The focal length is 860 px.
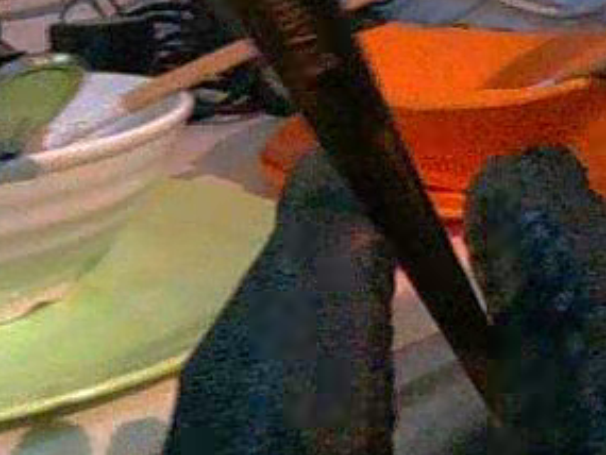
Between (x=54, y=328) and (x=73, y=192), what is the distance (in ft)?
0.16

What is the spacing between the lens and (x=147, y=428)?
0.24 meters

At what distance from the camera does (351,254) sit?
0.261 feet

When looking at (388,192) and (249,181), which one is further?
(249,181)

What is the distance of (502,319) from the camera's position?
0.08m

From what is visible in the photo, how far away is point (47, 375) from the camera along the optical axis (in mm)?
256

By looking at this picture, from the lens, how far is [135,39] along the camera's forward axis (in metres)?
0.55

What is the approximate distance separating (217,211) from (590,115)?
0.16 meters

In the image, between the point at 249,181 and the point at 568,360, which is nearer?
the point at 568,360

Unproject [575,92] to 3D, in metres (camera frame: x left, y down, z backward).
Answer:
(-0.106, -0.052, -0.322)

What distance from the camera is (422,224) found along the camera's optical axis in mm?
89

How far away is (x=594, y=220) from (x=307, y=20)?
3.4 centimetres

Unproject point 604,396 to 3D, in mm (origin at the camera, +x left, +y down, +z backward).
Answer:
(-22, 12, -62)

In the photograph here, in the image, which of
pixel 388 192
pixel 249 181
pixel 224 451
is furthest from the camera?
pixel 249 181

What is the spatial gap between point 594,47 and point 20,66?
322mm

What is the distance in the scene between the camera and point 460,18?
0.62 metres

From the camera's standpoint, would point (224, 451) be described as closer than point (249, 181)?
Yes

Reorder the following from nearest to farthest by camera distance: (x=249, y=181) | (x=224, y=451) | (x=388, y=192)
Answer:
1. (x=224, y=451)
2. (x=388, y=192)
3. (x=249, y=181)

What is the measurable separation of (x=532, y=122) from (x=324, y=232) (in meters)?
0.27

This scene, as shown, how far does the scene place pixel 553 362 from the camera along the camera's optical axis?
2.64 inches

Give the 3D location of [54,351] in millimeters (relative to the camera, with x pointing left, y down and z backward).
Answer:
(73, 36, -267)

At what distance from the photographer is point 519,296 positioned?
7.5 centimetres

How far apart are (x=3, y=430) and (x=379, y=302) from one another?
0.632 ft
